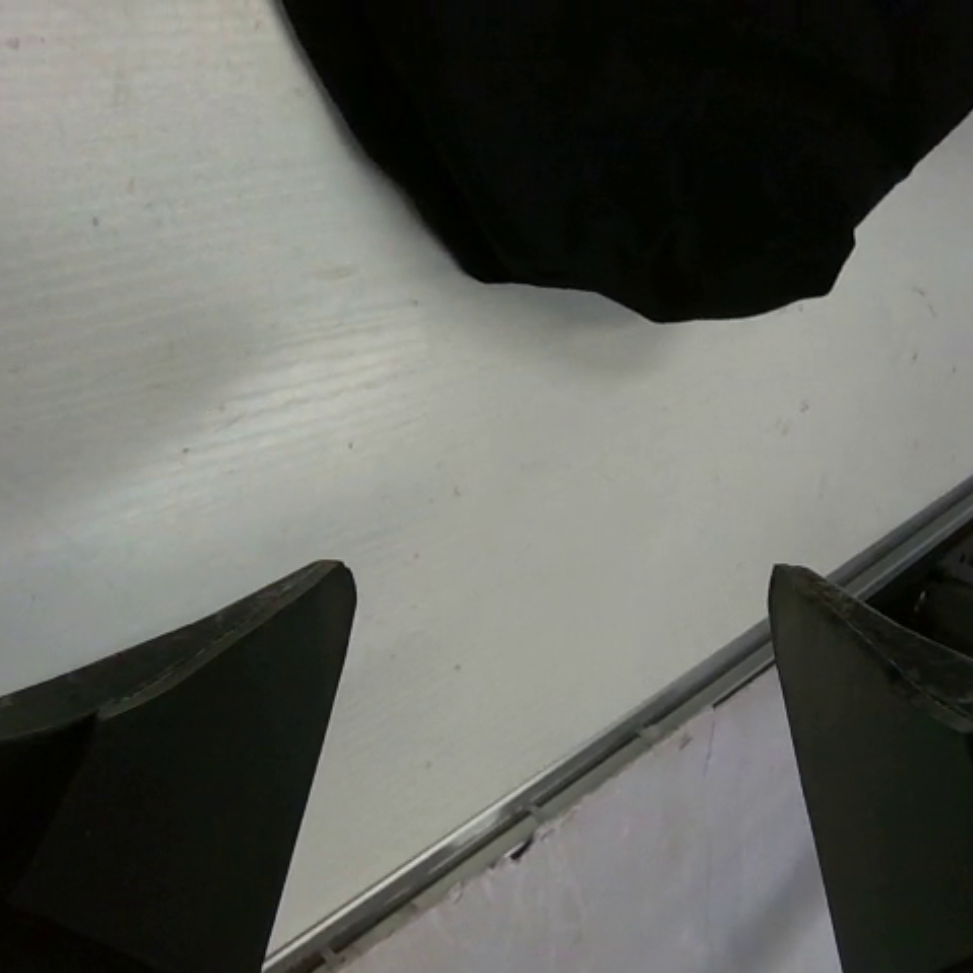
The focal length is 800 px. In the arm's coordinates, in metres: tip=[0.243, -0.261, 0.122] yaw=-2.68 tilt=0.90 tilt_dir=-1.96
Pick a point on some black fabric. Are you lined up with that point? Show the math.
Black fabric: at (684, 161)
Spot straight below the gripper: (310, 462)
Offset right in the image ≈ 0.116 m
Offset up in the image ≈ 0.081 m
Image right, in the arm's axes = (cos(yaw), sin(yaw)) = (cos(-2.68), sin(-2.68)) = (-0.895, -0.445)
Image up, in the arm's axes = (-sin(yaw), cos(yaw)) = (0.445, -0.895)
Move = offset right × image right + offset up × image up = 0.116 × (-0.895, -0.445) + 0.081 × (0.445, -0.895) = (-0.068, -0.124) m
Goal = tip + move = (0.243, -0.261) + (-0.068, -0.124) = (0.175, -0.385) m
Length of the move = √((-0.068)² + (-0.124)²) = 0.141 m
Lined up (within 0.02 m)? 0.141 ≥ 0.02, so no
